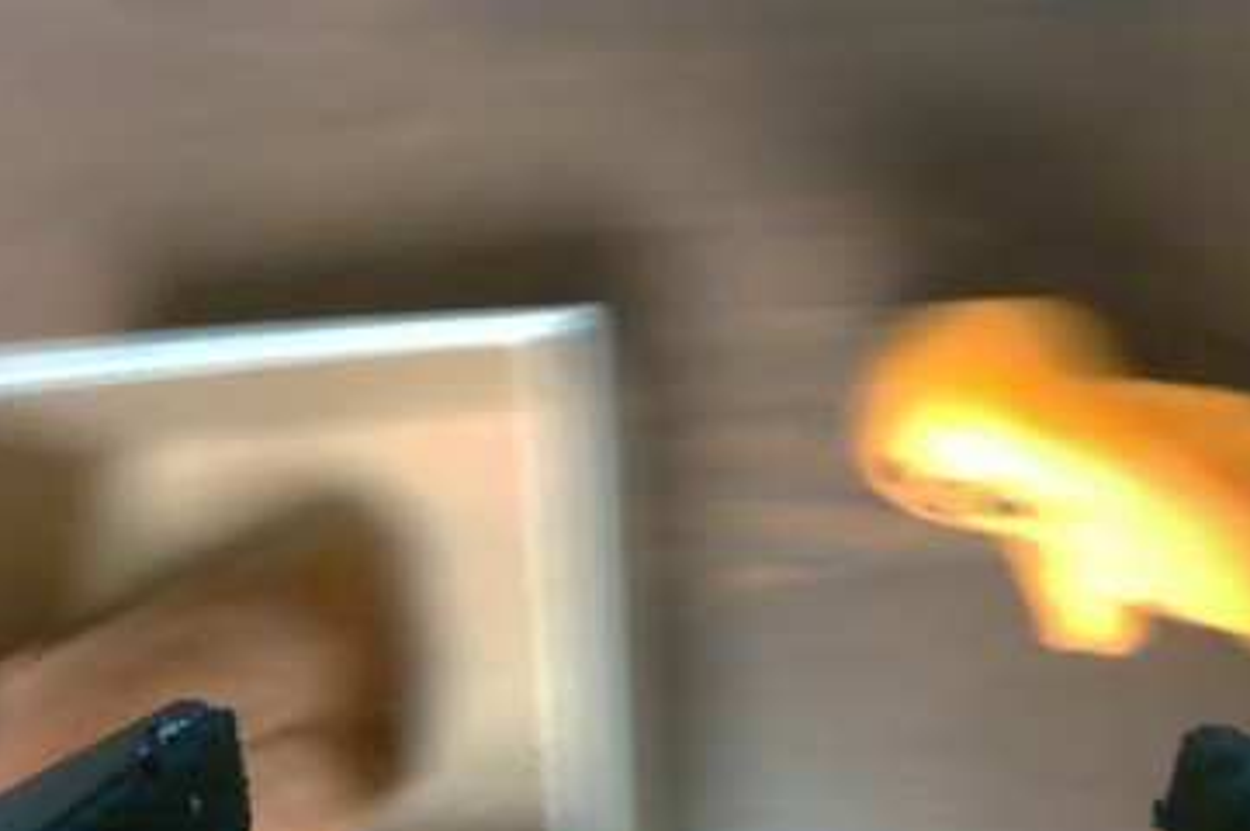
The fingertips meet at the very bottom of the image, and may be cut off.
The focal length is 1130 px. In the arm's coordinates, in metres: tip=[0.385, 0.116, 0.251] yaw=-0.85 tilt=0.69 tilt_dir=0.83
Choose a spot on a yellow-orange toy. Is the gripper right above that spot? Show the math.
Yellow-orange toy: pixel (1120, 500)
Spot straight below the gripper: (773, 717)
Offset right in the picture ≈ 0.093 m
Offset up in the picture ≈ 0.058 m
Picture right, in the arm's axes = (cos(yaw), sin(yaw)) = (cos(-0.85), sin(-0.85)) = (0.660, -0.751)
Picture up, in the arm's axes = (-sin(yaw), cos(yaw)) = (0.751, 0.660)
Move = offset right × picture right + offset up × picture up = 0.093 × (0.660, -0.751) + 0.058 × (0.751, 0.660) = (0.105, -0.032) m
New position = tip + move = (0.385, 0.116) + (0.105, -0.032) = (0.490, 0.084) m
Distance to move = √(0.105² + (-0.032)²) = 0.110 m
Lined up (within 0.02 m)? 0.110 ≥ 0.02, so no
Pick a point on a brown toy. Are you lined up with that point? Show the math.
Brown toy: pixel (309, 673)
Spot straight below the gripper: (773, 717)
Offset right in the picture ≈ -0.117 m
Offset up in the picture ≈ 0.011 m
Picture right, in the arm's axes = (cos(yaw), sin(yaw)) = (cos(-0.85), sin(-0.85)) = (0.660, -0.751)
Picture up, in the arm's axes = (-sin(yaw), cos(yaw)) = (0.751, 0.660)
Move = offset right × picture right + offset up × picture up = -0.117 × (0.660, -0.751) + 0.011 × (0.751, 0.660) = (-0.069, 0.095) m
New position = tip + move = (0.385, 0.116) + (-0.069, 0.095) = (0.316, 0.211) m
Distance to move = √((-0.069)² + 0.095²) = 0.117 m
Lined up (within 0.02 m)? 0.117 ≥ 0.02, so no
